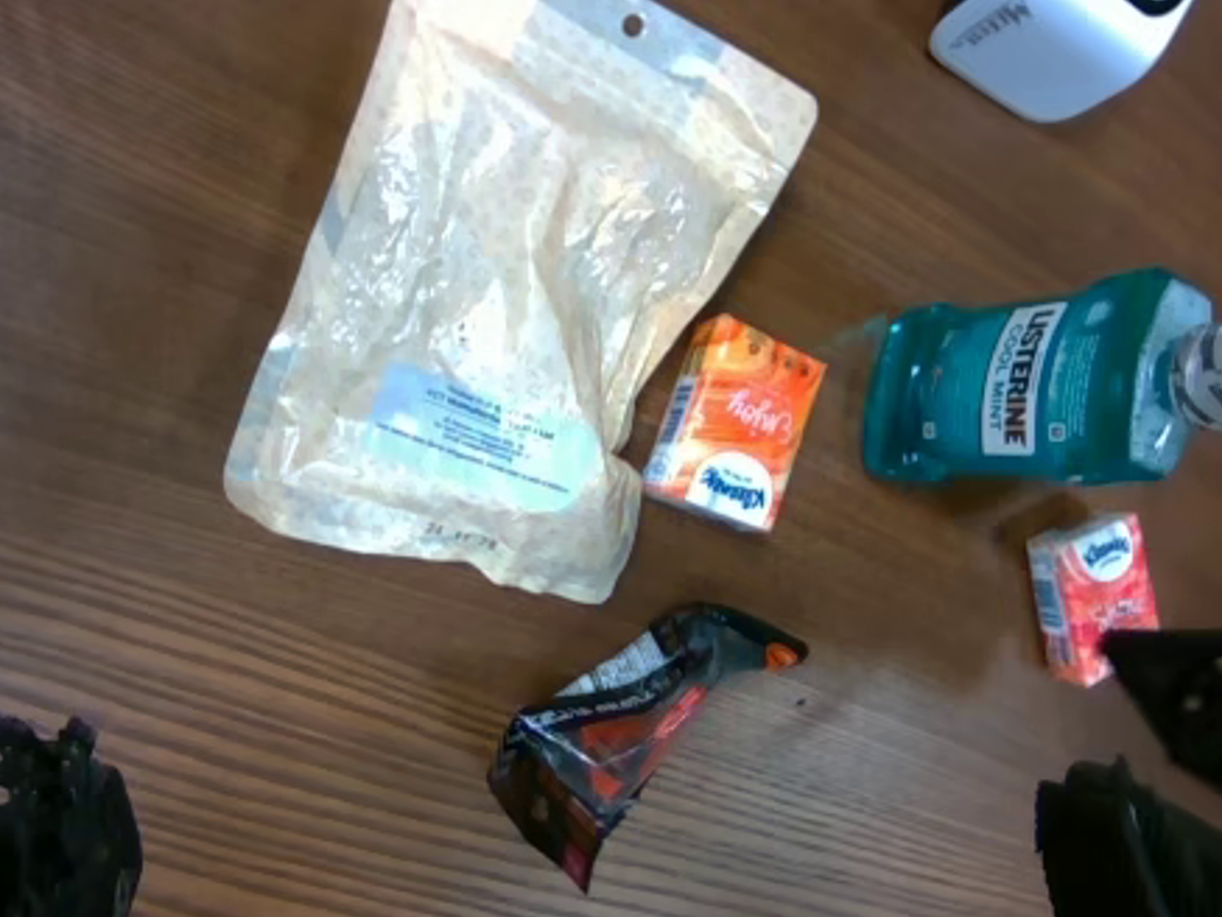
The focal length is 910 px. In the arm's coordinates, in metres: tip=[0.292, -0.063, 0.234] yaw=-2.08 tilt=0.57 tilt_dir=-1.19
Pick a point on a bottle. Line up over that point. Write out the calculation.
Bottle: at (1058, 390)
Spot straight below the gripper: (335, 567)
Gap right in the picture ≈ 0.229 m
Gap up in the picture ≈ 0.066 m
Picture right, in the arm's axes = (cos(yaw), sin(yaw)) = (cos(-2.08), sin(-2.08)) = (-0.487, -0.873)
Picture up, in the arm's axes = (-sin(yaw), cos(yaw)) = (0.873, -0.487)
Move = gap right · picture right + gap up · picture up = 0.229 · (-0.487, -0.873) + 0.066 · (0.873, -0.487) = (-0.054, -0.232) m
Goal = tip + move = (0.292, -0.063) + (-0.054, -0.232) = (0.238, -0.295) m
Distance to move = √((-0.054)² + (-0.232)²) = 0.238 m
Lined up to begin with (within 0.02 m)? 0.238 ≥ 0.02, so no
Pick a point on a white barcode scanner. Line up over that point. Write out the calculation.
White barcode scanner: at (1052, 46)
Spot straight below the gripper: (335, 567)
Gap right in the picture ≈ 0.291 m
Gap up in the picture ≈ 0.221 m
Picture right, in the arm's axes = (cos(yaw), sin(yaw)) = (cos(-2.08), sin(-2.08)) = (-0.487, -0.873)
Picture up, in the arm's axes = (-sin(yaw), cos(yaw)) = (0.873, -0.487)
Move = gap right · picture right + gap up · picture up = 0.291 · (-0.487, -0.873) + 0.221 · (0.873, -0.487) = (0.051, -0.362) m
Goal = tip + move = (0.292, -0.063) + (0.051, -0.362) = (0.343, -0.425) m
Distance to move = √(0.051² + (-0.362)²) = 0.366 m
Lined up to begin with (within 0.02 m)? 0.366 ≥ 0.02, so no
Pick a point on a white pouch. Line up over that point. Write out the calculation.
White pouch: at (574, 141)
Spot straight below the gripper: (335, 567)
Gap right in the picture ≈ 0.077 m
Gap up in the picture ≈ 0.152 m
Picture right, in the arm's axes = (cos(yaw), sin(yaw)) = (cos(-2.08), sin(-2.08)) = (-0.487, -0.873)
Picture up, in the arm's axes = (-sin(yaw), cos(yaw)) = (0.873, -0.487)
Move = gap right · picture right + gap up · picture up = 0.077 · (-0.487, -0.873) + 0.152 · (0.873, -0.487) = (0.095, -0.141) m
Goal = tip + move = (0.292, -0.063) + (0.095, -0.141) = (0.387, -0.204) m
Distance to move = √(0.095² + (-0.141)²) = 0.170 m
Lined up to begin with (within 0.02 m)? 0.170 ≥ 0.02, so no
